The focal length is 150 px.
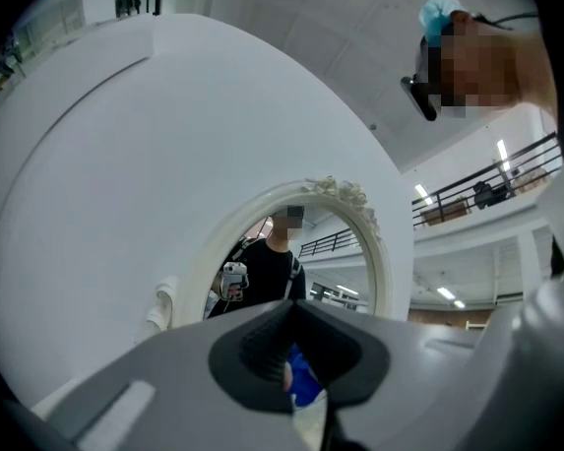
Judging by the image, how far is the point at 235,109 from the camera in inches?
15.35

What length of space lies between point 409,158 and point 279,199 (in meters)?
4.825

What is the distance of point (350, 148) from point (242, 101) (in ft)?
1.533

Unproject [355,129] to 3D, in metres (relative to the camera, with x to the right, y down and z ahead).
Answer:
(0.388, -0.516, 0.659)

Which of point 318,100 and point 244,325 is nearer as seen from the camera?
point 244,325

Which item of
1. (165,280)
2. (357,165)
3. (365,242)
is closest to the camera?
(165,280)

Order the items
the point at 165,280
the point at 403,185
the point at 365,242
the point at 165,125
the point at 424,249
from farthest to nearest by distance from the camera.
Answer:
the point at 424,249 → the point at 403,185 → the point at 365,242 → the point at 165,125 → the point at 165,280

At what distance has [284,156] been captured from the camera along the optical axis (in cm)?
39.6

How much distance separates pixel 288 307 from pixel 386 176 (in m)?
0.819

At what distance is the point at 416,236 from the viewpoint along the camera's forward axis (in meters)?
2.105

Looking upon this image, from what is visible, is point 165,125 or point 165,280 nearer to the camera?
point 165,280

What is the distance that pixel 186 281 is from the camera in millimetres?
232

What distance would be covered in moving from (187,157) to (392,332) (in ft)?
1.401

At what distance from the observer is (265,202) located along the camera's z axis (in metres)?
0.316

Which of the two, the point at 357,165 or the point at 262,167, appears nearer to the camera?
the point at 262,167

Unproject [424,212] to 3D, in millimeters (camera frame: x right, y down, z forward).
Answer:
(2980, -288, 2349)

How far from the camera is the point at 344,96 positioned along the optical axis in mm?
2951

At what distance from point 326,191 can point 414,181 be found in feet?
17.409

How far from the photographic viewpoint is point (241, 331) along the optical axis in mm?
66

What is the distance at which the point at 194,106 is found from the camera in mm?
344

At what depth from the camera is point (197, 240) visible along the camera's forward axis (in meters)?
0.268

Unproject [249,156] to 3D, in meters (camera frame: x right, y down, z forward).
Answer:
(-0.083, -0.176, 0.354)

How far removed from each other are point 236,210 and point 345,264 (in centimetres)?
356.0
